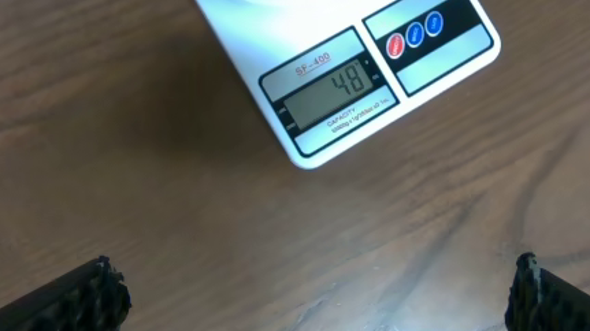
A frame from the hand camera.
point (169, 12) distance to camera: 29.1 centimetres.
point (433, 203) distance from point (203, 197): 14.1 centimetres.
point (433, 203) depth value: 27.4 centimetres.
camera depth of point (389, 203): 27.5 centimetres.
distance between point (82, 88) and point (373, 11): 18.8 centimetres.
point (373, 11) depth value: 26.6 centimetres.
lens-to-point (82, 88) distance: 28.4 centimetres.
depth of point (203, 197): 27.5 centimetres.
